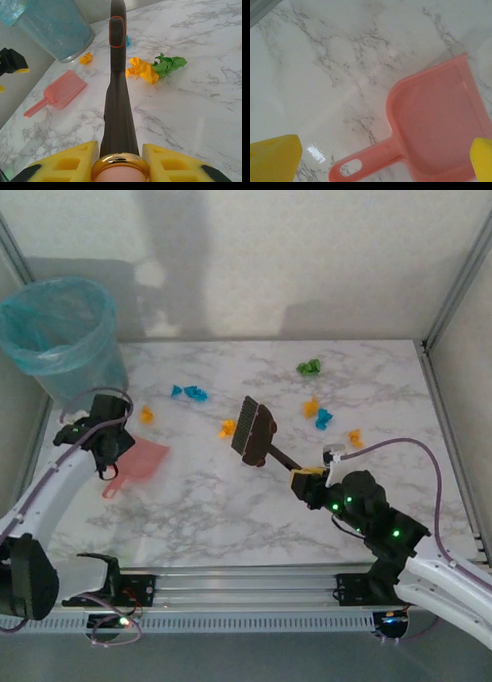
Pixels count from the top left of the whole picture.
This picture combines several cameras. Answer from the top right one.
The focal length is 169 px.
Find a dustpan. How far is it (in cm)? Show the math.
Pixel: (440, 132)
Edges: (328, 175), (486, 111)
Span in the image = sqrt((486 - 328)^2 + (175 - 111)^2) = 170 px
Physical span: about 20.5 cm
Depth = focal length * physical span / span in the image = 169 * 20.5 / 170 = 20.4 cm
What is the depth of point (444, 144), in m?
0.22
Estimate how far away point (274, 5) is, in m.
0.23
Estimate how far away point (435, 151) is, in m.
0.22
